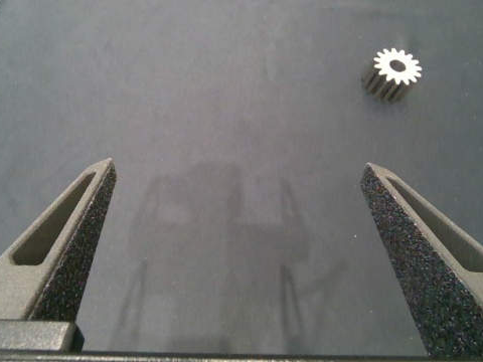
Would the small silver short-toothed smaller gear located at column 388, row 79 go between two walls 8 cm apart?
yep
